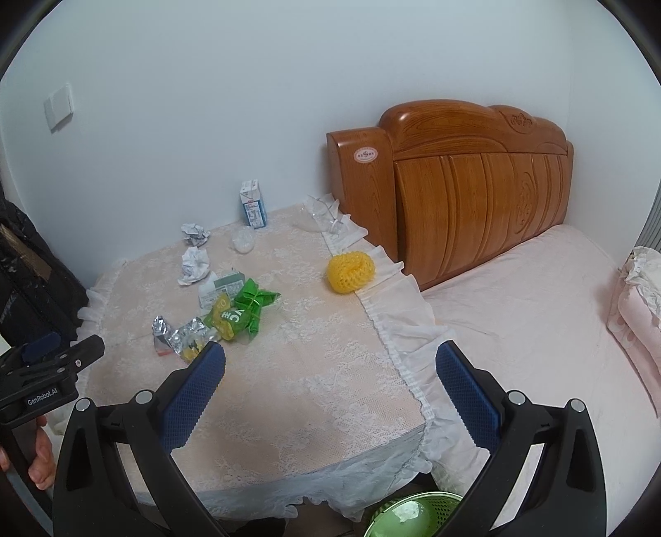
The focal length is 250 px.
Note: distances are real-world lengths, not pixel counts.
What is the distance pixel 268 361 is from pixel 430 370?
22.0 cm

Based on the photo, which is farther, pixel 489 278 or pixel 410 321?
pixel 489 278

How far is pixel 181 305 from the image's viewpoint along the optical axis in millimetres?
431

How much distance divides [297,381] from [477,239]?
737mm

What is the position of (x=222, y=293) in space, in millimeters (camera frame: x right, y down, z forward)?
(-181, 36, 407)

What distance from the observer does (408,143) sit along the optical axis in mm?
547

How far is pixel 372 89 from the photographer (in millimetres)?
510

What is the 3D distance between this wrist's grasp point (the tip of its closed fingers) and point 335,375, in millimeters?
210

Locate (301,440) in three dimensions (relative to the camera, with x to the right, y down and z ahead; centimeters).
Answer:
(-3.3, 19.8, 25.2)

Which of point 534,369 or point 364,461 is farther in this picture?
point 534,369

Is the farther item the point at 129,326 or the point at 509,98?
the point at 509,98

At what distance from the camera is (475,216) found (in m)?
0.69

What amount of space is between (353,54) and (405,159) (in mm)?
297

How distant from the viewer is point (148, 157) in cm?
43.1

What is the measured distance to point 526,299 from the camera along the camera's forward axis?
71.8 centimetres

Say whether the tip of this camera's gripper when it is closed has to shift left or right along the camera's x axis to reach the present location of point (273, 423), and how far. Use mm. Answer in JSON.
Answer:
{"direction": "left", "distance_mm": 70}

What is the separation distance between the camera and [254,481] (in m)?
0.21

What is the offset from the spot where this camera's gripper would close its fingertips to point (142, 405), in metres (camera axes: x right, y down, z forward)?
(-0.061, 0.006, -0.072)

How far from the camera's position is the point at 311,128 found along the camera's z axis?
1.768 ft

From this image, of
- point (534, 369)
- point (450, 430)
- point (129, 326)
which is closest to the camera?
point (450, 430)

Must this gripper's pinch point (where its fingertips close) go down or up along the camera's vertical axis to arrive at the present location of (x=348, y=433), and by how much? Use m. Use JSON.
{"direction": "down", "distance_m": 0.151}

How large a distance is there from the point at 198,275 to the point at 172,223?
0.21 meters

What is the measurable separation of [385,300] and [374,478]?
33.0 cm

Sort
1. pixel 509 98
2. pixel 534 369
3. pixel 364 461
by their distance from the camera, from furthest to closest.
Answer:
pixel 509 98 → pixel 534 369 → pixel 364 461

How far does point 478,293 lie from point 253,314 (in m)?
0.74

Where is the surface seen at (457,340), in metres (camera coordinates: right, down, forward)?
(0.371, 0.197, 0.653)

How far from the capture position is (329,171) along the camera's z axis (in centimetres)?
62.9
